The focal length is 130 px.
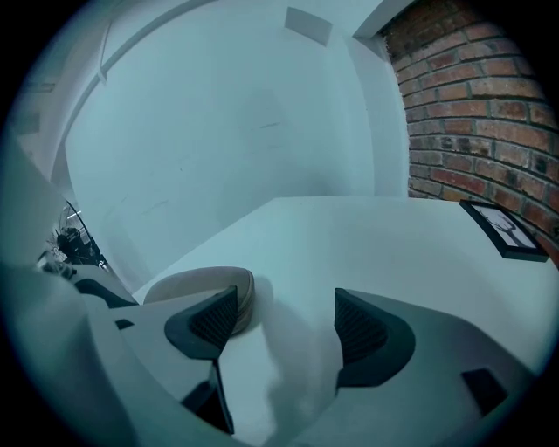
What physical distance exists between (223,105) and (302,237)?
65.2 centimetres

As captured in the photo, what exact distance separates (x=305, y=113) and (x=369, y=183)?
1.358ft

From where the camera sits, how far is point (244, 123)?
0.480 meters

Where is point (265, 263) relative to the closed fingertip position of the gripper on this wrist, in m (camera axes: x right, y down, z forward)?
(-0.018, 0.012, 0.100)

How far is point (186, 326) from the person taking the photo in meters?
0.039

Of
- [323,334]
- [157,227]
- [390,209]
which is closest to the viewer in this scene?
[323,334]

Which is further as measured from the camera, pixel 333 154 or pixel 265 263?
pixel 333 154

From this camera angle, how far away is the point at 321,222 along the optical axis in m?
0.281

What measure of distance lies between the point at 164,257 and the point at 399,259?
120.2 cm

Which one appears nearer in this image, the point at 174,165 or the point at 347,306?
the point at 347,306

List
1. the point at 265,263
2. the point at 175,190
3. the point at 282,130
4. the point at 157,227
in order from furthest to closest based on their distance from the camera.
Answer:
the point at 157,227, the point at 175,190, the point at 282,130, the point at 265,263

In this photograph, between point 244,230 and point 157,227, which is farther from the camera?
point 157,227

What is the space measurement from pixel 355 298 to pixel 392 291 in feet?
0.301

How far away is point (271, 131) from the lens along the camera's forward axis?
1.638 ft

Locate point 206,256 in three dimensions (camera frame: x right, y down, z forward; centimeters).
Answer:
(-16.5, 7.4, 26.7)

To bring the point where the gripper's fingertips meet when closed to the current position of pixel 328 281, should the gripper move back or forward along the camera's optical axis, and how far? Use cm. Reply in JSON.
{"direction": "forward", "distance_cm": 4.1}

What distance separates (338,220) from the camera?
269mm

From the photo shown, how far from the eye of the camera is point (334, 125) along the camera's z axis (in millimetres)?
491

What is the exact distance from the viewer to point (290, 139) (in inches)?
20.31

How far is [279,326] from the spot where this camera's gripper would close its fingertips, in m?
0.052

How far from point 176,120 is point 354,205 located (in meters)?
0.833

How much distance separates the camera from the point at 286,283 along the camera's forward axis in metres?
0.162

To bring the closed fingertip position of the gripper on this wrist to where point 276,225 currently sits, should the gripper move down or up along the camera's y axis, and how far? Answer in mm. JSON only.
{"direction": "up", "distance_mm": 47}

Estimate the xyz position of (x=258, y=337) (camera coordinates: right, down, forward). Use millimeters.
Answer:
(-22, 113, 106)

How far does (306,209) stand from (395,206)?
22.8cm

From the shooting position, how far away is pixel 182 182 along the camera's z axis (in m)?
0.565

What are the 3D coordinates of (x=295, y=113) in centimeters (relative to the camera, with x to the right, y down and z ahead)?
(6.4, -47.5, 46.9)
